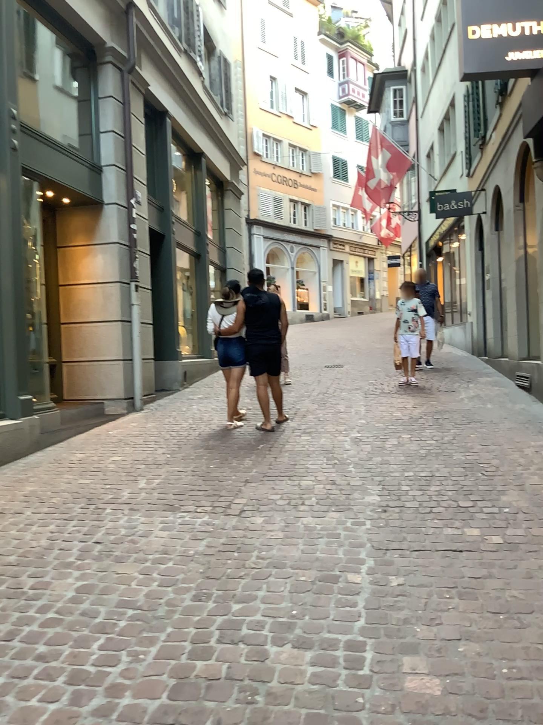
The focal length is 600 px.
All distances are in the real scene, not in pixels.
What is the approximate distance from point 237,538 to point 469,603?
1.32 metres

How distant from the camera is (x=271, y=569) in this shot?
9.57 feet

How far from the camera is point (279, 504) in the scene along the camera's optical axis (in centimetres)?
388

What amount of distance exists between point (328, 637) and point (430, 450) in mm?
2850

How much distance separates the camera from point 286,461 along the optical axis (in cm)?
487

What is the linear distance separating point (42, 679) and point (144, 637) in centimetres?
39

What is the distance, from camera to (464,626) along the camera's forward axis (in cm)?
232

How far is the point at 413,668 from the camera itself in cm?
208

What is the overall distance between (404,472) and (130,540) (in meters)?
2.05

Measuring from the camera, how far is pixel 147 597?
2697 millimetres

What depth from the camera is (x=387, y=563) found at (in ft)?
9.57

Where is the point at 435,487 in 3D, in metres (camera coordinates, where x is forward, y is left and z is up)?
(4.02, -1.10, -0.88)

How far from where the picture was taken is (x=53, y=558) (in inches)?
125

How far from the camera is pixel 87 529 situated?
3.56 m

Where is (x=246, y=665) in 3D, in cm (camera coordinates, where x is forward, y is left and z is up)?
(215, 9, -111)

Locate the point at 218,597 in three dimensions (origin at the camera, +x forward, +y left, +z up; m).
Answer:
(2.66, 0.23, -1.07)
